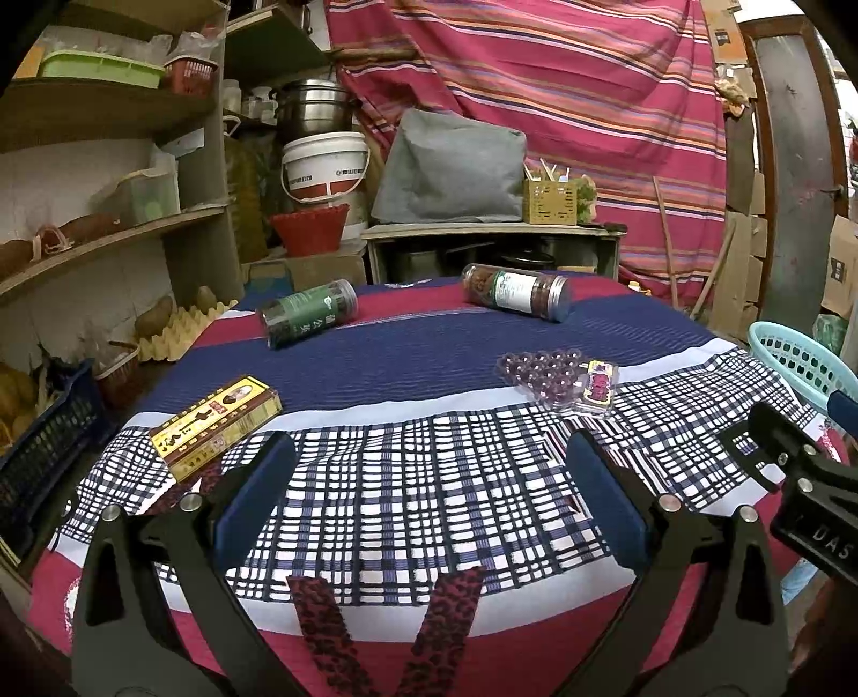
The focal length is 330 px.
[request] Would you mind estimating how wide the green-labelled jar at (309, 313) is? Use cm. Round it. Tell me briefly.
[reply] The physical width of the green-labelled jar at (309, 313) comes out to 6cm.
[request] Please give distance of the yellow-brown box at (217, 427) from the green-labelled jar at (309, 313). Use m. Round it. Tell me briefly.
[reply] The 3D distance between the yellow-brown box at (217, 427) and the green-labelled jar at (309, 313) comes to 0.20m.
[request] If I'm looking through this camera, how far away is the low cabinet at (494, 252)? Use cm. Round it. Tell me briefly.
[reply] The low cabinet at (494, 252) sits 99cm from the camera.
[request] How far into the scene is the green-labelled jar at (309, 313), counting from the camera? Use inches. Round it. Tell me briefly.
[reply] From the lens, the green-labelled jar at (309, 313) is about 15in away.
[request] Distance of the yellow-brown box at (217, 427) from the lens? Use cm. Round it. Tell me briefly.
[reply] Measured from the camera, the yellow-brown box at (217, 427) is 21cm away.
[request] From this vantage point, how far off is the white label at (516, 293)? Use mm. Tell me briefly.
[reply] Seen from the camera, the white label at (516, 293) lies at a depth of 403mm.
